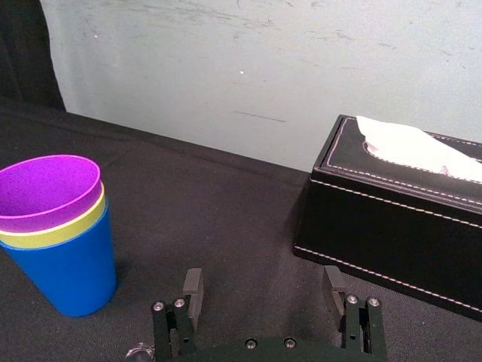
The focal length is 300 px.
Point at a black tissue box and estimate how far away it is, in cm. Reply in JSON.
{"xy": [399, 226], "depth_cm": 21.6}
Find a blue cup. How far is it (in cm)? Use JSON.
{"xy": [72, 271], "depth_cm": 17.9}
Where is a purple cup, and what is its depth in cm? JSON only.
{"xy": [46, 191], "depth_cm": 20.0}
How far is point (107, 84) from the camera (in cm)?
79.4
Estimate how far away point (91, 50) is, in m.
0.757
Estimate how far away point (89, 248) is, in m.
0.180
